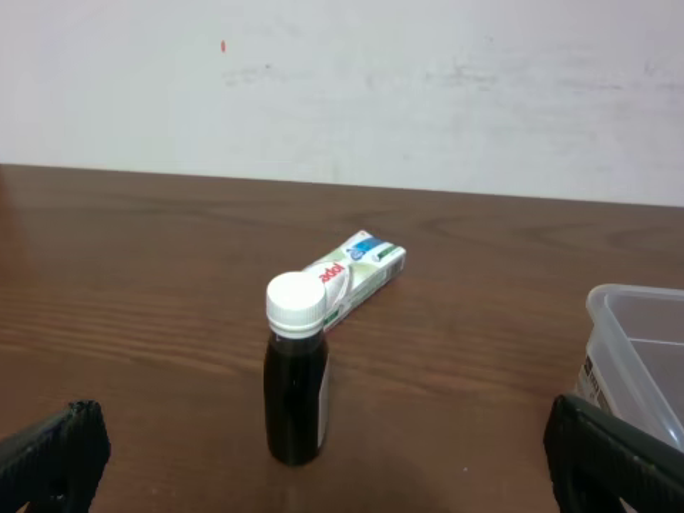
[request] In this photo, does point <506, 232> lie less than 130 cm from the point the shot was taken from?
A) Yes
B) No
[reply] A
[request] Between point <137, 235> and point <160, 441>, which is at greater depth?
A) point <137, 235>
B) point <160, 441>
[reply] A
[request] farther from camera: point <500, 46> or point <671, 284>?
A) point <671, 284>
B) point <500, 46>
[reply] B
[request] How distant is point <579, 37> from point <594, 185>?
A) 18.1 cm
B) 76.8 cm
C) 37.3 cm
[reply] A
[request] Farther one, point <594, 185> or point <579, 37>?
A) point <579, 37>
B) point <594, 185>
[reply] B
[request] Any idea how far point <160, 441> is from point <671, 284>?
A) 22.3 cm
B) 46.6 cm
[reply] B
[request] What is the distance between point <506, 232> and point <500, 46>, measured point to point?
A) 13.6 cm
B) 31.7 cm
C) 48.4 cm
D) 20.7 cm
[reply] D
